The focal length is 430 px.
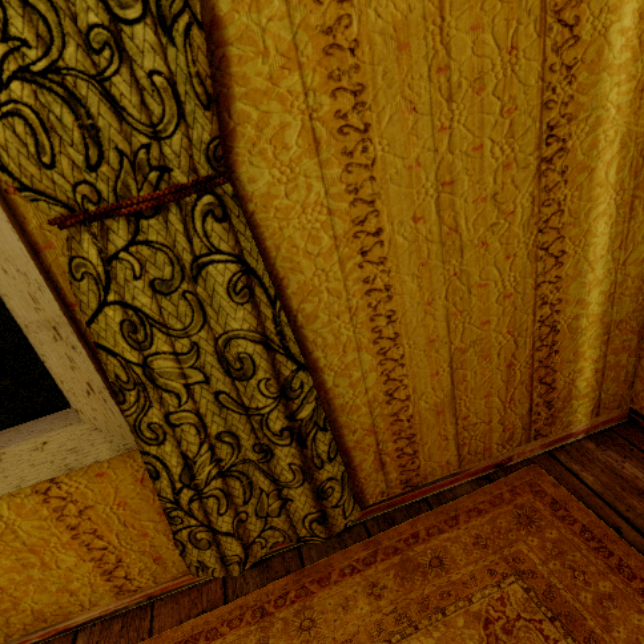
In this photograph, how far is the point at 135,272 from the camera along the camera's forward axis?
804 millimetres

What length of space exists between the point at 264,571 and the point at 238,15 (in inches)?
56.7

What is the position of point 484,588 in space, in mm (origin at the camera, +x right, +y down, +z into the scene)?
(439, 726, 1116)

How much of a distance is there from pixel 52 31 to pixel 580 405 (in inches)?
65.8

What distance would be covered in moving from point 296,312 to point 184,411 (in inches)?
13.9

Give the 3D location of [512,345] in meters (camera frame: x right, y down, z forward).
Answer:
(0.56, 0.08, 1.28)

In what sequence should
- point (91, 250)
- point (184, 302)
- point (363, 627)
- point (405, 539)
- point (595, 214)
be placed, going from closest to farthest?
point (91, 250), point (184, 302), point (363, 627), point (595, 214), point (405, 539)

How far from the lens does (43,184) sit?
0.72 m

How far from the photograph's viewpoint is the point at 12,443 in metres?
0.98

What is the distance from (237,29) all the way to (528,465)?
1.50 m

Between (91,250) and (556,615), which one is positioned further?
(556,615)

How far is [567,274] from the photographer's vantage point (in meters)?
1.23

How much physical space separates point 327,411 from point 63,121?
87 centimetres

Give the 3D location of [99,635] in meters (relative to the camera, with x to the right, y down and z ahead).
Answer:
(-0.69, 0.97, 1.22)

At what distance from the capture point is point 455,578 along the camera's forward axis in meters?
1.16

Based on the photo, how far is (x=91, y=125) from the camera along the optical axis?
27.7 inches

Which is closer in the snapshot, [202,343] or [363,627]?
[202,343]

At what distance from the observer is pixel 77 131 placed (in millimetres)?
694

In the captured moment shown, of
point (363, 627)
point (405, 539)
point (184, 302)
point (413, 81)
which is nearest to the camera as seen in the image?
point (184, 302)

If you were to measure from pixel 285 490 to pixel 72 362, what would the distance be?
61 cm

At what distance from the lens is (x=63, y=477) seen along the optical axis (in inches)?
41.0

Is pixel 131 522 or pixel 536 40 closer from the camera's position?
pixel 536 40

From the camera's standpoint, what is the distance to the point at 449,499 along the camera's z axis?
1409 mm
